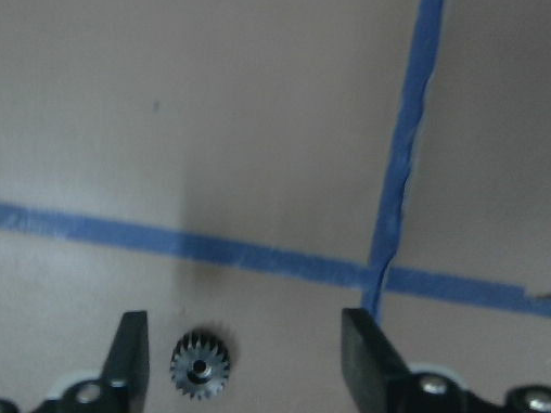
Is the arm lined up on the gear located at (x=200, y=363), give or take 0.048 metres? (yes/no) Yes.
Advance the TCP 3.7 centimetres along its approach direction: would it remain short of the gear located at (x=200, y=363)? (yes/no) No.
